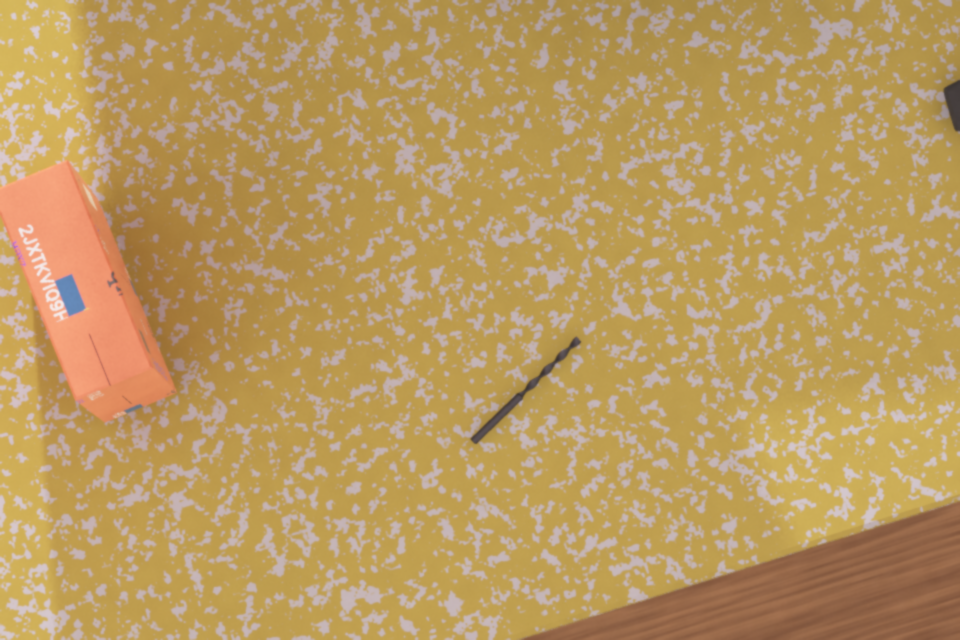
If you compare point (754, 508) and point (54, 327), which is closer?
point (54, 327)

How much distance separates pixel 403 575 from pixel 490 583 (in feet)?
0.104

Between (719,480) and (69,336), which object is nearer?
(69,336)

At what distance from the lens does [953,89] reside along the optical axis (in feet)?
3.653

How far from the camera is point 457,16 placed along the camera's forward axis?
3.696 feet

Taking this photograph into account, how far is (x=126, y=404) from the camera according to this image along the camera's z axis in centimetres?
108.5

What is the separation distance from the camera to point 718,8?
1.127 m

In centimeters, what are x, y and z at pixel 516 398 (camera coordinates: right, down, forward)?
(1.3, 2.9, 110.5)

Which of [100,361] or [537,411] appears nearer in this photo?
[100,361]

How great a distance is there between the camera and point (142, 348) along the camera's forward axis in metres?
1.028

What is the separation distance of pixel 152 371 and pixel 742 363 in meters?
0.220

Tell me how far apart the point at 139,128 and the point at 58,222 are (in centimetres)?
9.7

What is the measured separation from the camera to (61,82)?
112.4 cm

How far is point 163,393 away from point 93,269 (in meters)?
0.080

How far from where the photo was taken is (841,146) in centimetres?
112.0

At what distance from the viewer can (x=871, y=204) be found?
43.99 inches

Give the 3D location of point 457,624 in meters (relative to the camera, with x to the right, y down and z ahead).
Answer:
(-0.008, 0.110, 1.098)
